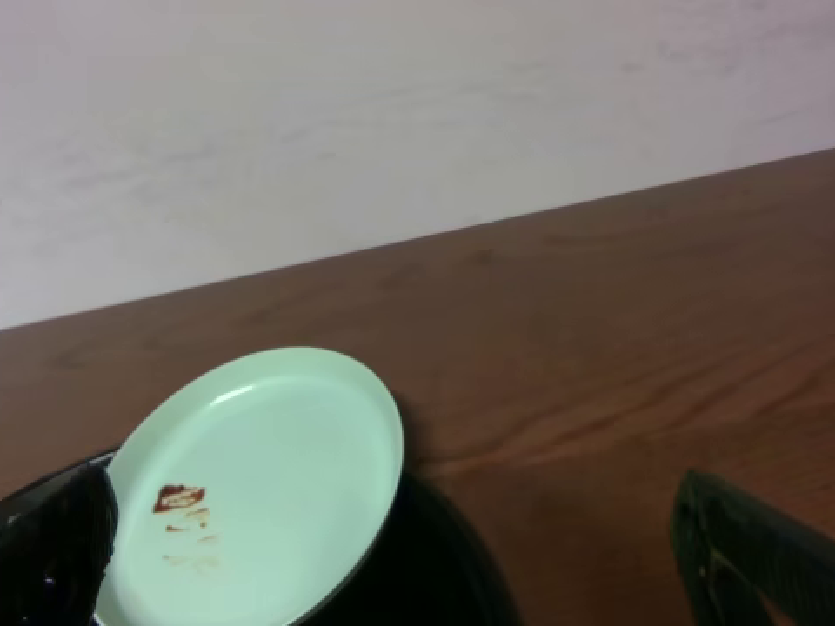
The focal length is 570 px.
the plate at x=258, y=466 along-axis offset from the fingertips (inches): 7.3
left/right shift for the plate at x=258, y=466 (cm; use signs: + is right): -7.4
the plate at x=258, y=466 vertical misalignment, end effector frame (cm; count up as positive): -14.4
